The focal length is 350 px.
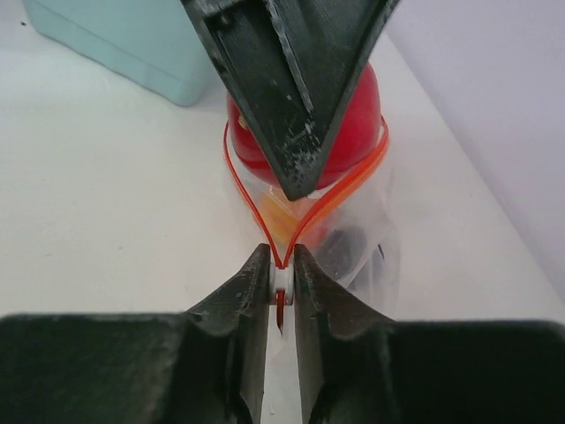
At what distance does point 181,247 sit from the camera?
0.296m

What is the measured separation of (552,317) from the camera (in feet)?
1.676

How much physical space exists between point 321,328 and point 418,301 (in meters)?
0.373

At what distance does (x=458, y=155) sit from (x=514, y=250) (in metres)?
0.185

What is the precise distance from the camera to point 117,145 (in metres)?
0.316

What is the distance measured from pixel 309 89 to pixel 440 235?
416 millimetres

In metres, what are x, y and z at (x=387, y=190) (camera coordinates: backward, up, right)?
(-0.470, 0.029, 0.140)

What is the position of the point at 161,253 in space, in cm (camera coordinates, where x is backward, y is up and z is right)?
(-28.6, -3.4, -10.3)

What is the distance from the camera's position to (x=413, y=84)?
67.3 cm

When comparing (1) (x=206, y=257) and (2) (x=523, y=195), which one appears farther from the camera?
(2) (x=523, y=195)

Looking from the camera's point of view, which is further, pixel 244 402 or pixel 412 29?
pixel 412 29

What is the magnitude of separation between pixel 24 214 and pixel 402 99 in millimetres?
583

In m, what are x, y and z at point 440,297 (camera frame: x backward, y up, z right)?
(-0.417, -0.104, 0.188)

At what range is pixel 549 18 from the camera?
1.688 feet

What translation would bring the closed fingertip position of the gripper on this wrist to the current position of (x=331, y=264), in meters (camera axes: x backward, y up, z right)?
(-0.204, -0.037, 0.049)

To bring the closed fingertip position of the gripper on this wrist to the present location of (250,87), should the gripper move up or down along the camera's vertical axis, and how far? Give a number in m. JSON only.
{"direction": "up", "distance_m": 0.061}

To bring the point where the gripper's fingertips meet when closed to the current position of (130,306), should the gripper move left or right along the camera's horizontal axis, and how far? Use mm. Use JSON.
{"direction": "left", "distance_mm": 114}

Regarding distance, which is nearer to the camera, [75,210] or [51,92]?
[75,210]

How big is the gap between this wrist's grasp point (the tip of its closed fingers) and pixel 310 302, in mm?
65

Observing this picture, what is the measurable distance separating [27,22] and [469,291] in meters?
0.583

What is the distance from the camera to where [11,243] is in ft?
0.791

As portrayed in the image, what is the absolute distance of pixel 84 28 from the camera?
1.028 feet

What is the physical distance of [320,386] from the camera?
0.060 meters

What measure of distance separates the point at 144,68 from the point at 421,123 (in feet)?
1.545

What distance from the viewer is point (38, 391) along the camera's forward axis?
30 millimetres

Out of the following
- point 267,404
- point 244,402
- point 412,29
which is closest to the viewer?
point 244,402

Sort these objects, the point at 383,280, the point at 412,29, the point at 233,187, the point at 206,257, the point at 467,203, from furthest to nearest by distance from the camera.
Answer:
1. the point at 412,29
2. the point at 467,203
3. the point at 383,280
4. the point at 233,187
5. the point at 206,257
